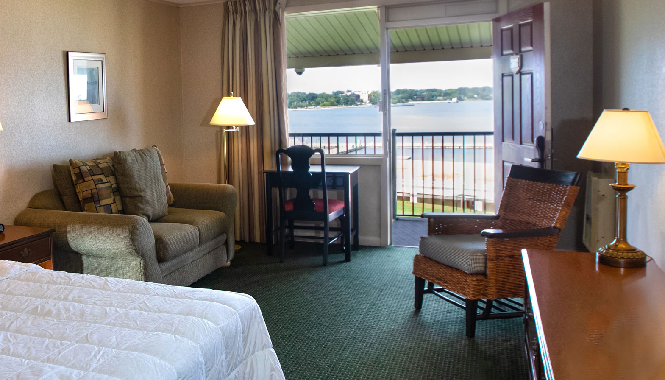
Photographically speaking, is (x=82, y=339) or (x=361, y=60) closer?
(x=82, y=339)

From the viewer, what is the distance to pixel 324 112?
23.9ft

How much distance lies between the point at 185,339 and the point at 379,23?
4.15 metres

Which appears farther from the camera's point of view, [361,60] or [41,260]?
[361,60]

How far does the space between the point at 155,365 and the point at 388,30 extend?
453cm

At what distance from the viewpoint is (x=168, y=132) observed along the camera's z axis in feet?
19.7

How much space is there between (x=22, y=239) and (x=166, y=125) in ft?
8.74

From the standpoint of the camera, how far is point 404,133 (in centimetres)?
715

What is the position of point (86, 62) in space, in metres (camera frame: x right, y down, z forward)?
(-1.95, -1.01, 4.78)

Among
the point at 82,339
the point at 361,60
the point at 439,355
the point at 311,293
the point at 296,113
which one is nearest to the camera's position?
the point at 82,339

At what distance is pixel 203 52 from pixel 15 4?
221cm

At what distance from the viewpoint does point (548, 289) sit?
2.42m

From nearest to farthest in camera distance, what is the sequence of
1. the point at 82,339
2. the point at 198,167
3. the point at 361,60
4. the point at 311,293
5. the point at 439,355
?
the point at 82,339 → the point at 439,355 → the point at 311,293 → the point at 198,167 → the point at 361,60

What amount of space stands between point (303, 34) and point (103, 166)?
14.4ft

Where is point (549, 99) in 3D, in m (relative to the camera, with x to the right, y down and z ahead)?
(1.47, -0.62, 4.54)

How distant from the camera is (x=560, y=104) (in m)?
5.19

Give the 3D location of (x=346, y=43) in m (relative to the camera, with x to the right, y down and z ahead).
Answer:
(0.16, -2.03, 8.80)

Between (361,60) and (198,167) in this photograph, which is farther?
(361,60)

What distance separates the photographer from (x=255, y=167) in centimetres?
596

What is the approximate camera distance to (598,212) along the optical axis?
437 cm

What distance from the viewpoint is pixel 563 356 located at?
1.78m

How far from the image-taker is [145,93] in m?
5.60

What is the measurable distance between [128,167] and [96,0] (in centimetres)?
147
